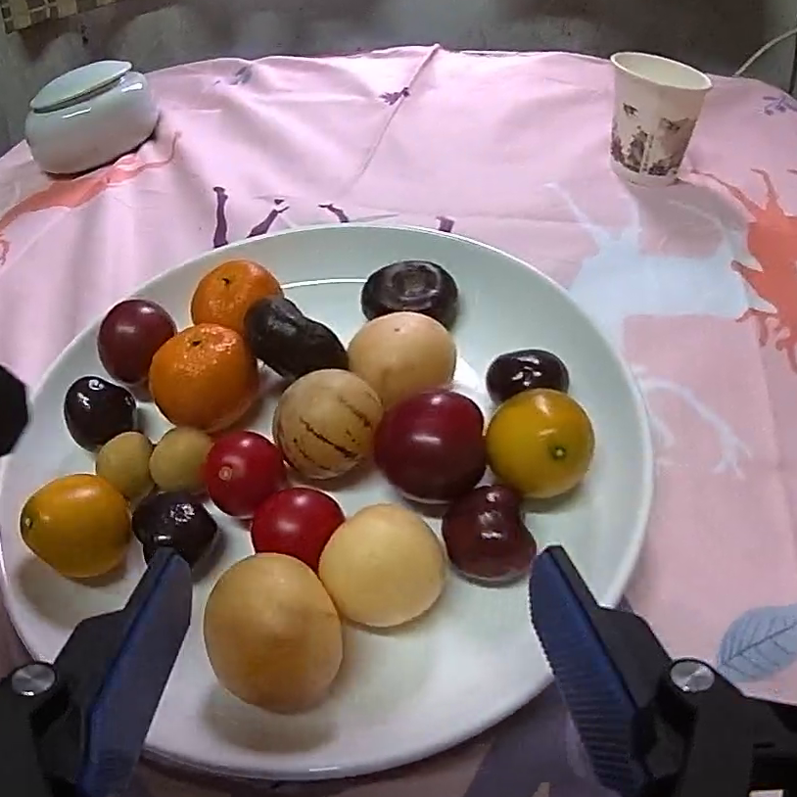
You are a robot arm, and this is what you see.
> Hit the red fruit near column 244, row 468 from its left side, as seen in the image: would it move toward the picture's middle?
Yes.
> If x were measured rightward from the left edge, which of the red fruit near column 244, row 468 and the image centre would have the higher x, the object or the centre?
The centre.
